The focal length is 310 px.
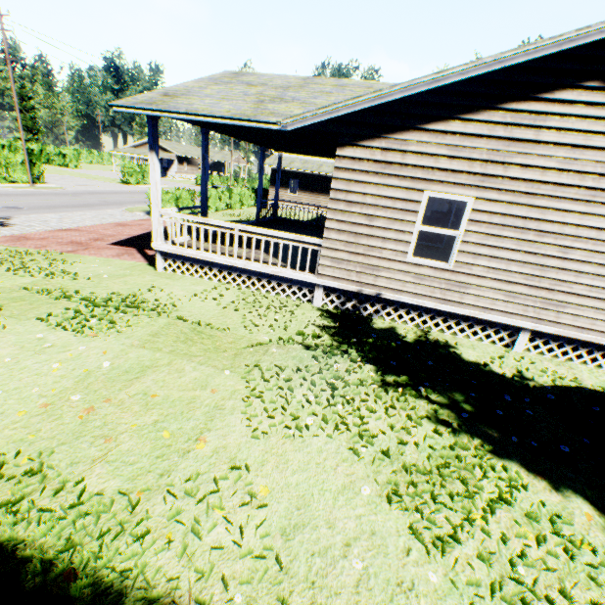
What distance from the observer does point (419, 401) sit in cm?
420

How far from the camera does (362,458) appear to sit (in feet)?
10.6

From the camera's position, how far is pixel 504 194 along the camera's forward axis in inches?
258

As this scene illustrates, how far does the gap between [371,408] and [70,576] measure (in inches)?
120

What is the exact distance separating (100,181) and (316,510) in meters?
47.5

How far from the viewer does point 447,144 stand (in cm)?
652

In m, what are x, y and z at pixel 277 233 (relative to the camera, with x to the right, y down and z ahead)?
(-0.65, -1.80, 8.19)

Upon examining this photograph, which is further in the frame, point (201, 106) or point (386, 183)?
point (201, 106)

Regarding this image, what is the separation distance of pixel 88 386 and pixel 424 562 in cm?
406

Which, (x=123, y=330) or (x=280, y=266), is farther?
(x=280, y=266)

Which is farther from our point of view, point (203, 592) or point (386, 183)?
point (386, 183)

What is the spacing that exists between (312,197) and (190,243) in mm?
23943

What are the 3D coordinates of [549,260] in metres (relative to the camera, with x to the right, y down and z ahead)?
(5.32, -0.89, 6.72)

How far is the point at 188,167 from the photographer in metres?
62.9

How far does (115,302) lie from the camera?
619 cm

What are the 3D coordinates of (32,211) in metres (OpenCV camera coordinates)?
(-15.62, -5.25, 18.25)

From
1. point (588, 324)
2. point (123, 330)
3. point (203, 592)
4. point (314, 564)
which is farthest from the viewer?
point (588, 324)

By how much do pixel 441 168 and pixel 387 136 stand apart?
4.42 ft

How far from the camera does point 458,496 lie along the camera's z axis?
2872mm

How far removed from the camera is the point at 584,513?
2.93 m

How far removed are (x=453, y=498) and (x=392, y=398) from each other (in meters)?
1.33

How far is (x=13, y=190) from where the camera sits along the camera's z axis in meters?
24.3

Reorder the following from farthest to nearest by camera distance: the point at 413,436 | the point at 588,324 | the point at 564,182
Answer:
the point at 588,324 > the point at 564,182 > the point at 413,436
